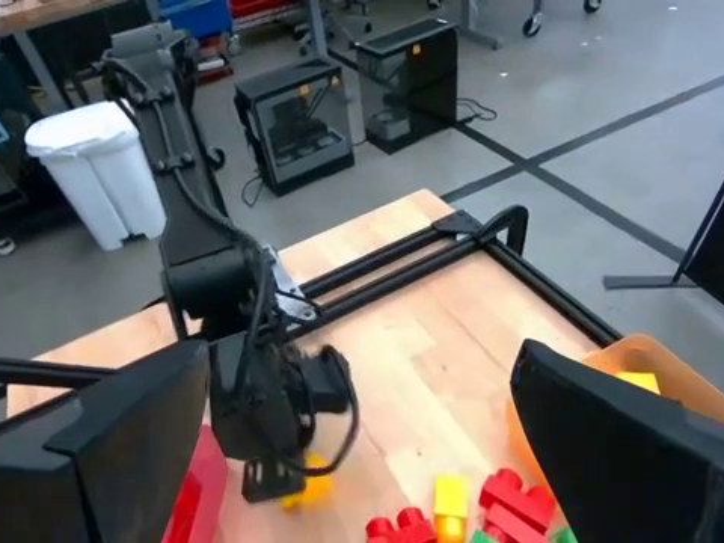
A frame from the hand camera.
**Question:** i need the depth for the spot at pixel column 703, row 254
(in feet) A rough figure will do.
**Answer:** 5 ft

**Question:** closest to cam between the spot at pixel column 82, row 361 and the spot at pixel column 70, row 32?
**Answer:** the spot at pixel column 82, row 361

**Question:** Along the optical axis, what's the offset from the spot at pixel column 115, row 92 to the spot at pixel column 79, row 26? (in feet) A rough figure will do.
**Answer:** 6 ft

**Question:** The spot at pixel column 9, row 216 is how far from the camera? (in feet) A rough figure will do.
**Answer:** 8 ft

